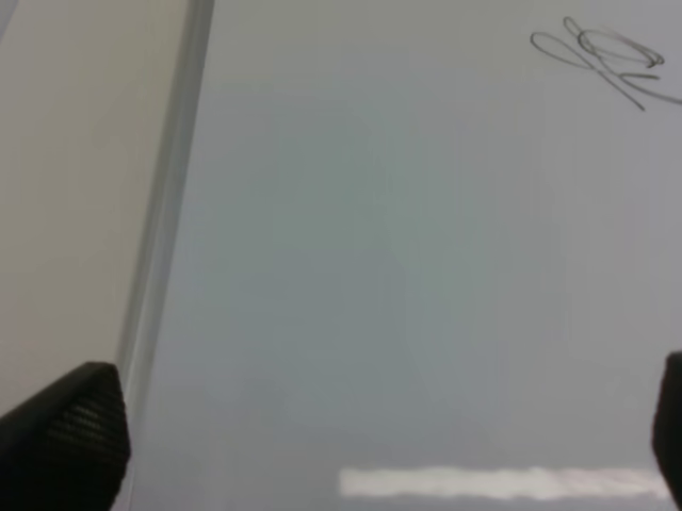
Is the point at <454, 86> at less than 300 millimeters from the camera? (Y/N)
N
What's the depth to the point at <478, 85>, in mm? Number only.
493
Need depth of the point at <644, 252> from the camera. Report lengths in mm. Number only.
416
Work out how much farther the point at <39, 210> lies from the camera than the point at <379, 454> does. Report lengths in mm. Number only.
116
Can you tell how far the point at <268, 216> is from the camera, in mm? Number only.
441
How far from the camera would you say the point at <600, 146> is, in mm? Number only.
461
